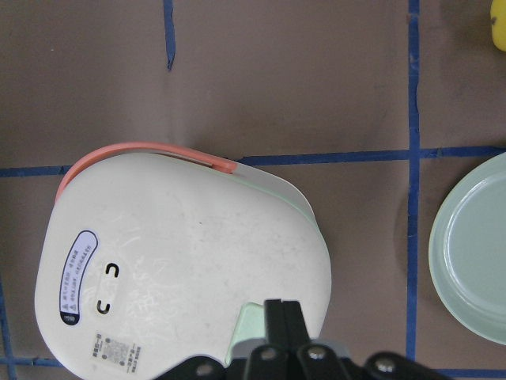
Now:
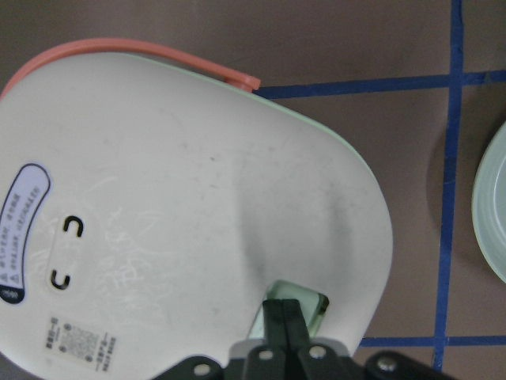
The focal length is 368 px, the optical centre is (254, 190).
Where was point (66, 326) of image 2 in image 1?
[106, 340]
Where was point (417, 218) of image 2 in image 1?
[387, 264]
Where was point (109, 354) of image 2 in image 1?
[136, 359]
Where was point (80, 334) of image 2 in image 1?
[116, 345]
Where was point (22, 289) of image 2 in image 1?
[78, 314]
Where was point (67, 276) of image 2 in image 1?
[108, 304]
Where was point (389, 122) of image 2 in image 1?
[361, 186]
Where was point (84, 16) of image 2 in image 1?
[123, 99]
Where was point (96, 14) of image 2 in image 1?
[132, 98]
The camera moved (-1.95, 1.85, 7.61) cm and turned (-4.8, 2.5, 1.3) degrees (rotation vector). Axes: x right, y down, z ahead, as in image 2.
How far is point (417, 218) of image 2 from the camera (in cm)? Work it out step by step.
Match in image 1: (387, 264)
Lens distortion: small
Corrected for the turn = (387, 264) rotated by (4.8, -2.5, -1.3) degrees = (369, 229)
Parallax in x = 369 - 417 = -48 px
Pixels from centre = 369 - 254 = 115 px
Depth = (focal length * move right - pixels from centre * move ahead) / parallax = (368 * (-1.95) - 115 * 7.61) / (-48) = (-717.6 - 875.15) / (-48) = -1592.75 / (-48) = 33.2 cm
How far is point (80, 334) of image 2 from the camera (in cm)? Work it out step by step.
Match in image 1: (116, 345)
Lens distortion: small
Corrected for the turn = (116, 345) rotated by (4.8, -2.5, -1.3) degrees = (105, 315)
Parallax in x = 105 - 80 = 25 px
Pixels from centre = 105 - 254 = -149 px
Depth = (focal length * move right - pixels from centre * move ahead) / parallax = (368 * (-1.95) - (-149) * 7.61) / 25 = (-717.6 - (-1133.89)) / 25 = 416.29 / 25 = 16.7 cm
